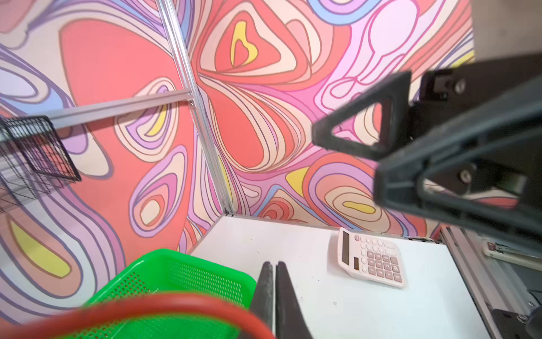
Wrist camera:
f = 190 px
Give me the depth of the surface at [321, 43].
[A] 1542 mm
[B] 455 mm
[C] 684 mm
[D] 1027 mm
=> B
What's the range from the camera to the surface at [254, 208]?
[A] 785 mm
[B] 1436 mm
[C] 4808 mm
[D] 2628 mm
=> A
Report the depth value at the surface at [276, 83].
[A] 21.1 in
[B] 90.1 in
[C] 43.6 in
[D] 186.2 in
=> A
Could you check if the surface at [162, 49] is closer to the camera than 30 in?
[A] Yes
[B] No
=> A
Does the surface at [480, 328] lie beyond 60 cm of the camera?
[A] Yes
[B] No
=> B
